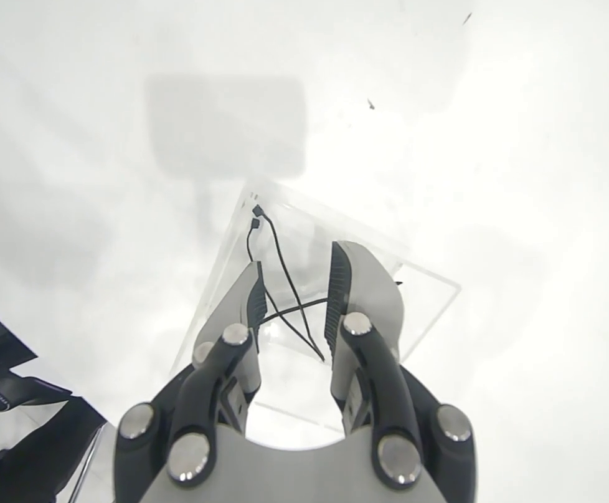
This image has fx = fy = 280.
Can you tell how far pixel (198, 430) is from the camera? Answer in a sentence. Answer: The camera is 59 millimeters from pixel (198, 430).
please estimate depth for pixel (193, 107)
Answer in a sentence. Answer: It's 122 millimeters away.
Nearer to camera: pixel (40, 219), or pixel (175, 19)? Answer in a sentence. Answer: It's pixel (175, 19).
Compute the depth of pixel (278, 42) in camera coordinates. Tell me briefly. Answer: Close to 116 millimeters.
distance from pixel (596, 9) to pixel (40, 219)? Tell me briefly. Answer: About 263 millimeters apart.
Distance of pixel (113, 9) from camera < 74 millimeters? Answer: Nope.
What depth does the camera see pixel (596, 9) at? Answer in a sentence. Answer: It's roughly 117 millimeters from the lens.
